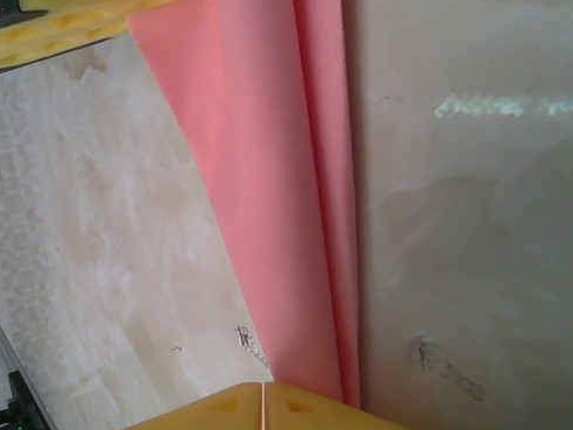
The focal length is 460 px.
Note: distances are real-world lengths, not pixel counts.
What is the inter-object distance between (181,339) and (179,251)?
3.1cm

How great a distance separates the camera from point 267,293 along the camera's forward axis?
89 millimetres

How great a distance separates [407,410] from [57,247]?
220 mm

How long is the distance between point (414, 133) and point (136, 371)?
15.7cm

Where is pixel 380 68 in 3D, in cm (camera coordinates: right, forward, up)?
(1.5, 7.3, 2.3)

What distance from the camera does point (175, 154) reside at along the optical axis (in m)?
0.13

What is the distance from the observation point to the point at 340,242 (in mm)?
83

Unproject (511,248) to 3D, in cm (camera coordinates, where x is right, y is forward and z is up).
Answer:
(3.0, 6.2, -0.5)

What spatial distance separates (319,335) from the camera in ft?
0.28

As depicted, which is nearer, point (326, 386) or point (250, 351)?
point (326, 386)

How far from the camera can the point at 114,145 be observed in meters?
0.16

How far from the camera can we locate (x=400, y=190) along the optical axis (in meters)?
0.07

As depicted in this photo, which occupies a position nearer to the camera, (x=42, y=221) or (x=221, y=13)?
(x=221, y=13)

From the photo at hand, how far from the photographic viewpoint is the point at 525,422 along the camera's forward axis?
65mm

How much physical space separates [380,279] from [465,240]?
0.058ft

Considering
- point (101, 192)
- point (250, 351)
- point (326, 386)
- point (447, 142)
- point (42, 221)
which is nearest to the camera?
point (447, 142)

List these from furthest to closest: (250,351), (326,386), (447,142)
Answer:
(250,351) > (326,386) > (447,142)

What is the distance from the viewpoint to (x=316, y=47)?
0.08 m

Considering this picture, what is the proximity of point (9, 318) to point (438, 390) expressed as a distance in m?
0.47

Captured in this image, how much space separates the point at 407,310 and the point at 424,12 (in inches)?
1.80

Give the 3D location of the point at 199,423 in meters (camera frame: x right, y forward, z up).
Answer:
(-0.014, 0.070, -0.033)

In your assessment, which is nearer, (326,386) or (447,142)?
(447,142)

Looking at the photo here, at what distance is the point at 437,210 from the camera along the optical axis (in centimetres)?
7.0
